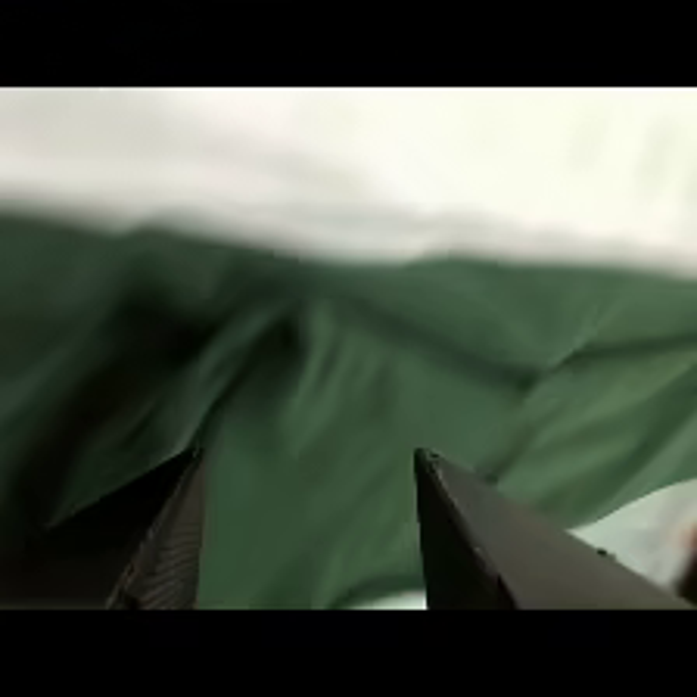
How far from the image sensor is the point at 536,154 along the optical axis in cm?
32.4

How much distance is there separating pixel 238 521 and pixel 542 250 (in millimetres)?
191

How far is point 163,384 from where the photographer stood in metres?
0.23

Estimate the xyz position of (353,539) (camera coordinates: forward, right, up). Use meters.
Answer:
(0.335, 0.013, -0.080)

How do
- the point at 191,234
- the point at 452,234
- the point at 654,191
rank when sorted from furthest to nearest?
the point at 654,191, the point at 452,234, the point at 191,234

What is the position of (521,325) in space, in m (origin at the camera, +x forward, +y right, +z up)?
(0.367, 0.096, 0.017)

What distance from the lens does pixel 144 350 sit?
0.22m

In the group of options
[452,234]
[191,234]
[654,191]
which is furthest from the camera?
[654,191]

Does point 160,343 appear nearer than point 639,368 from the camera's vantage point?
Yes

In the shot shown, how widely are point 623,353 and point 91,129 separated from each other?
367 millimetres

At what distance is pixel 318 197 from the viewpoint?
0.25 metres

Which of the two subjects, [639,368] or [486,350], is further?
[639,368]

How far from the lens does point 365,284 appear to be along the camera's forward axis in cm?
27.9

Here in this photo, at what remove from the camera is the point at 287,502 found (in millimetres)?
297

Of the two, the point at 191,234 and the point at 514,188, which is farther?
the point at 514,188

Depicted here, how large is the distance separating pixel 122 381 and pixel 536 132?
0.677 feet

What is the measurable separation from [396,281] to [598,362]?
0.667ft

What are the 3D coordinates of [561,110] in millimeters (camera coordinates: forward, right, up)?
(325, 103, 109)

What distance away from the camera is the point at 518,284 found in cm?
35.0

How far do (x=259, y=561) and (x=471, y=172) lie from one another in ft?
0.58

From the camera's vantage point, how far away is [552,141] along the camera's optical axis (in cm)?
32.9

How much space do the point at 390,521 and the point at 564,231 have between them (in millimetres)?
162

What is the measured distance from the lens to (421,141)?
272 mm
